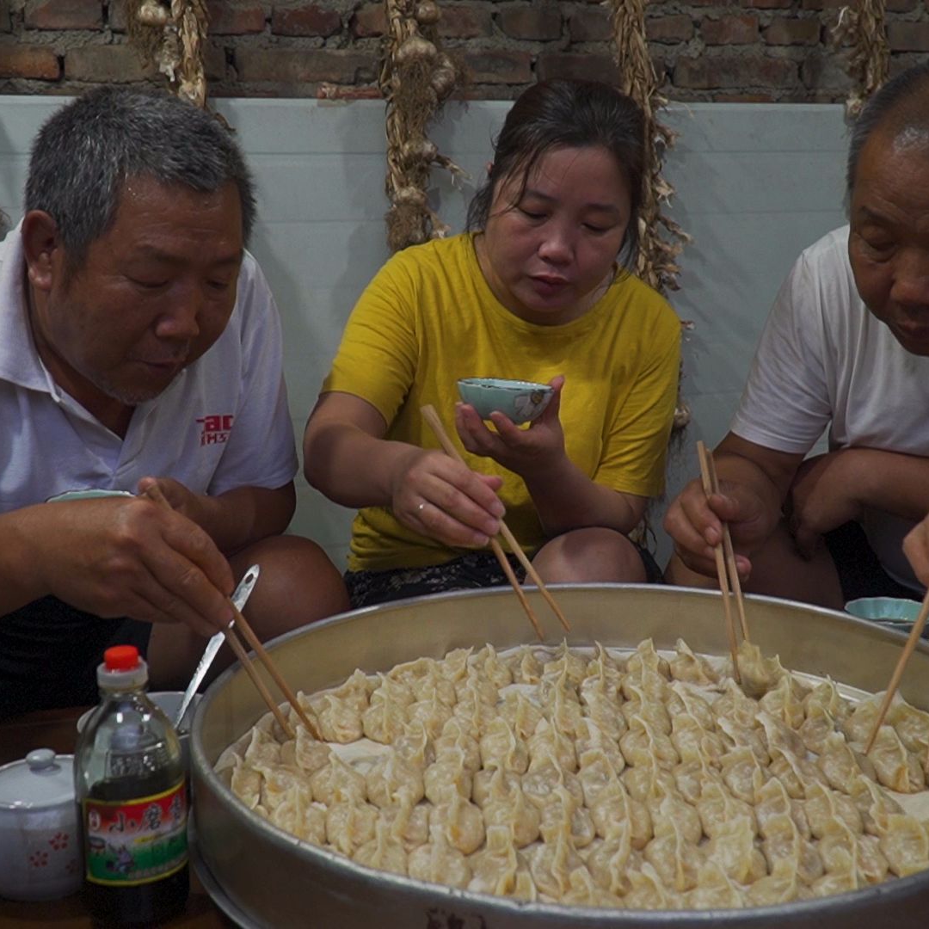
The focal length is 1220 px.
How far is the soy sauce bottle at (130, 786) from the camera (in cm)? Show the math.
Edge pixels: (118, 646), (143, 926)
Physical span ≈ 25.9 cm
Apparent span = sqrt((143 - 118)^2 + (926 - 646)^2) = 281 px
Depth = focal length * physical span / apparent span = 1220 * 25.9 / 281 = 112.4 cm
